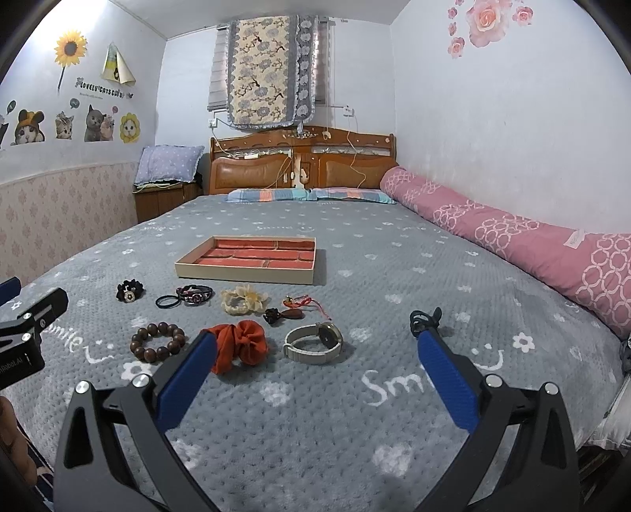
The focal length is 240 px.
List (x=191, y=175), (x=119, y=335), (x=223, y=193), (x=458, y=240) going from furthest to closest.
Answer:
1. (x=223, y=193)
2. (x=191, y=175)
3. (x=458, y=240)
4. (x=119, y=335)

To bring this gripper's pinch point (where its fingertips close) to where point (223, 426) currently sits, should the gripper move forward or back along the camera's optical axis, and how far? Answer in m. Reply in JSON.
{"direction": "forward", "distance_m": 0.061}

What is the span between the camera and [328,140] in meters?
2.115

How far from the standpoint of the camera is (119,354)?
249 mm

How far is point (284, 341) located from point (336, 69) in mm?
2551

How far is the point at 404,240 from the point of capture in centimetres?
83.0

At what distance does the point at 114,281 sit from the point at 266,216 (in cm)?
86.7

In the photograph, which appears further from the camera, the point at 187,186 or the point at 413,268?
the point at 187,186

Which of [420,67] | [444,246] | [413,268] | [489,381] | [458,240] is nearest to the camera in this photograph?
[489,381]

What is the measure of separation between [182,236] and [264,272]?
1.776 feet

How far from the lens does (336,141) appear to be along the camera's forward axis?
6.968 feet

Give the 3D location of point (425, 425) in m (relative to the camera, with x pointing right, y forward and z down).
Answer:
(0.114, 0.190, 0.175)

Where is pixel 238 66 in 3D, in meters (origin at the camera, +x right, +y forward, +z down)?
(-0.767, 1.732, -1.883)

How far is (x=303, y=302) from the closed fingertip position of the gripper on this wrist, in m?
0.299

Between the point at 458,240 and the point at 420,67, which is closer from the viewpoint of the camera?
the point at 458,240

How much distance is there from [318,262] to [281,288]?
0.168m

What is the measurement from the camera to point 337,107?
2.031 meters

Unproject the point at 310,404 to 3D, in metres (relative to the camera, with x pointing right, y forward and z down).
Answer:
(-0.006, 0.229, 0.159)

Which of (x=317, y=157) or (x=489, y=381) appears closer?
(x=489, y=381)

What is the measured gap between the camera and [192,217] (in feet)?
3.847

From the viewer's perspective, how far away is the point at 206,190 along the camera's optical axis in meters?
2.114

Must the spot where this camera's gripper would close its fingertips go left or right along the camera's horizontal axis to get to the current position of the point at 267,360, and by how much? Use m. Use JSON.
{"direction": "left", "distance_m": 0.064}

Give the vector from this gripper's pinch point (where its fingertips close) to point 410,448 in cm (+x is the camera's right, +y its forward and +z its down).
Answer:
(9.0, 3.7, 14.7)

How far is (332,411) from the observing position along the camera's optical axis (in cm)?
22.0

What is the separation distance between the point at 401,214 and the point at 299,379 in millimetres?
1292

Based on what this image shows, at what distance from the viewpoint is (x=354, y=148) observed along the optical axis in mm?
2151

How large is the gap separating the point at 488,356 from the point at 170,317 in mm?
526
